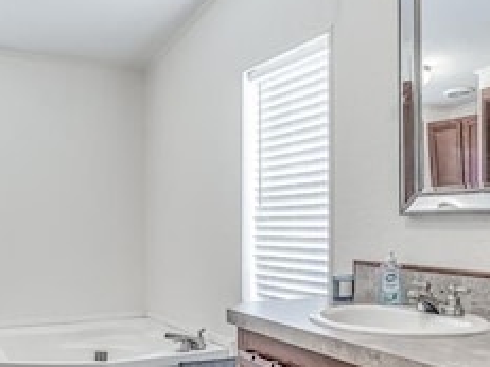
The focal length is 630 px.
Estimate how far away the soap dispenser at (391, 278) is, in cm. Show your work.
Endpoints: (391, 251), (391, 305)
Physical size ≈ 17.9 cm
Size in the image = 305 - 251 = 54 px
Depth = focal length * physical size / size in the image = 630 * 17.9 / 54 = 208.8 cm
